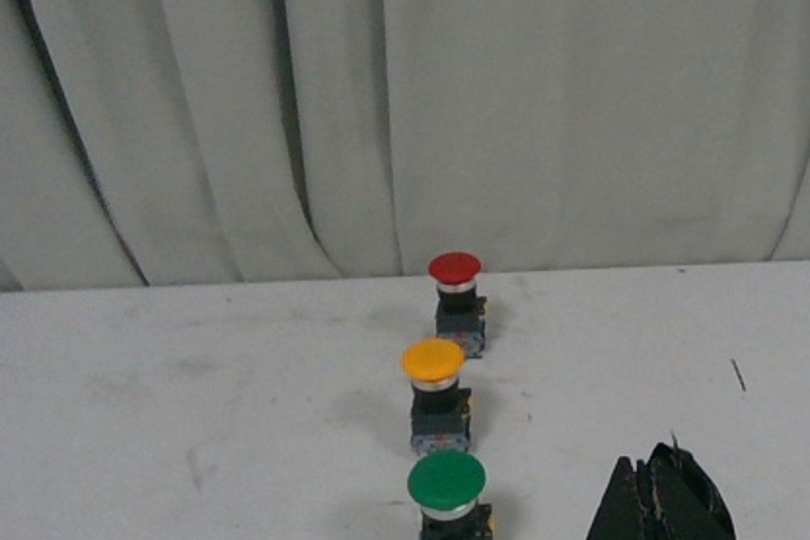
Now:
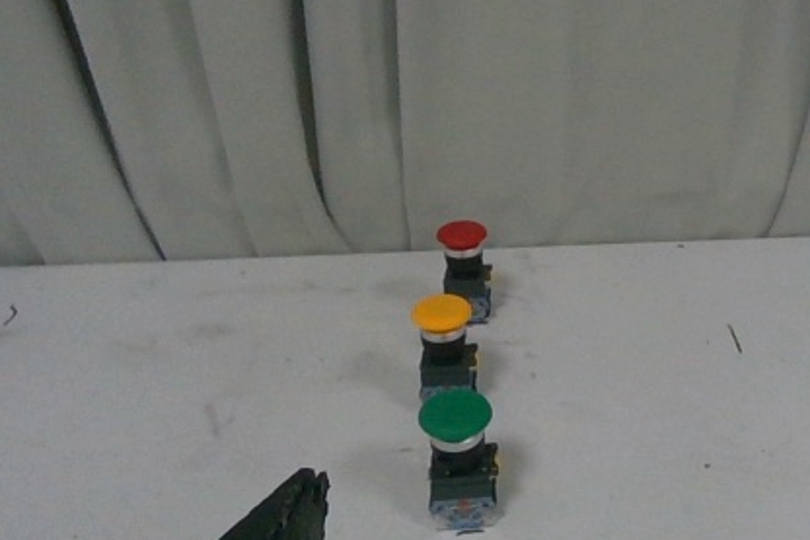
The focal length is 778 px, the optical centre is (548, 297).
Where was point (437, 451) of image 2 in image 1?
[427, 518]
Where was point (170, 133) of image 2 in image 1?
[149, 157]
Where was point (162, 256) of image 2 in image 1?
[145, 281]
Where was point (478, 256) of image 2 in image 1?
[471, 289]
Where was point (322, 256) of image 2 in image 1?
[310, 280]
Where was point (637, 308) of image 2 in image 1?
[637, 341]
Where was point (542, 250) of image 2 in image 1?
[538, 274]
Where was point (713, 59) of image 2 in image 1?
[717, 81]
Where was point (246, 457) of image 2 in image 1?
[228, 510]
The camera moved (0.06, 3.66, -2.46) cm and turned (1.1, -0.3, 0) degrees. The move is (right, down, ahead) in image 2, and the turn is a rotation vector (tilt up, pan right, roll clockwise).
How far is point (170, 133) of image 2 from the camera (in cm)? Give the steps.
In image 1: (149, 157)
Lens distortion: small
Corrected for the turn = (149, 157) rotated by (-1.1, 0.3, 0) degrees = (155, 173)
Parallax in y = 173 - 133 = 40 px
Pixels from centre = 173 - 297 = -124 px
Depth = (focal length * move down - pixels from centre * move ahead) / parallax = (778 * 3.66 - (-124) * (-2.46)) / 40 = (2847.48 - 305.04) / 40 = 2542.44 / 40 = 63.6 cm
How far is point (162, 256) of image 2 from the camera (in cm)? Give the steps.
In image 1: (145, 281)
Lens distortion: small
Corrected for the turn = (145, 281) rotated by (-1.1, 0.3, 0) degrees = (150, 296)
Parallax in y = 296 - 256 = 40 px
Pixels from centre = 296 - 297 = -1 px
Depth = (focal length * move down - pixels from centre * move ahead) / parallax = (778 * 3.66 - (-1) * (-2.46)) / 40 = (2847.48 - 2.46) / 40 = 2845.02 / 40 = 71.1 cm
